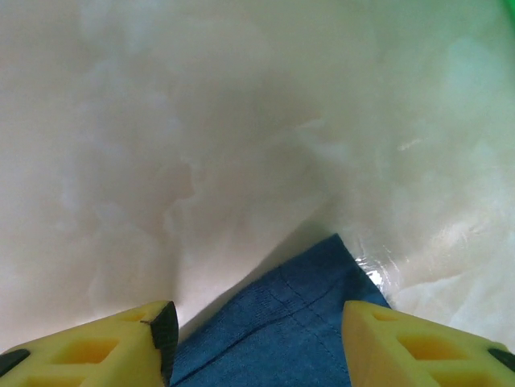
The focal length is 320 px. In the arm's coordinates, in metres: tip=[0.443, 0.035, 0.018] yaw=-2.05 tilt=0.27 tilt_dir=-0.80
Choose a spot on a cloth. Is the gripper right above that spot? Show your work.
Cloth: at (276, 334)
Where the gripper would land: (257, 303)
Gap right in the picture ≈ 0.006 m
Gap up in the picture ≈ -0.012 m
Picture right, in the arm's axes = (cos(yaw), sin(yaw)) = (cos(-2.05), sin(-2.05)) = (-0.461, -0.887)
Picture up, in the arm's axes = (-sin(yaw), cos(yaw)) = (0.887, -0.461)
Move = gap right × picture right + gap up × picture up = 0.006 × (-0.461, -0.887) + (-0.012) × (0.887, -0.461) = (-0.013, 0.000) m
New position = tip + move = (0.443, 0.035) + (-0.013, 0.000) = (0.430, 0.035) m
Length of the move = √((-0.013)² + 0.000²) = 0.013 m
Lined up (within 0.02 m)? 0.013 < 0.02, so yes
